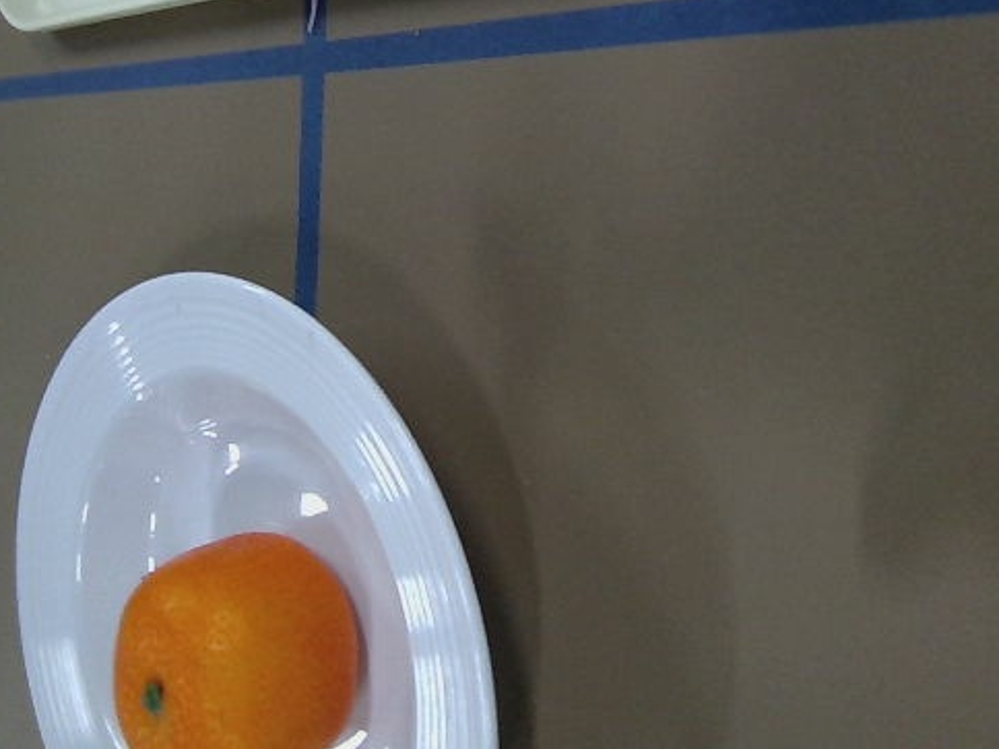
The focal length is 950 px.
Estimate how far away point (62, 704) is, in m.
0.337
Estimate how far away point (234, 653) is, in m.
0.248
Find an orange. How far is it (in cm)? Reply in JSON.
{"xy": [238, 642], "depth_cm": 24.9}
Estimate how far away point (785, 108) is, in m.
0.208
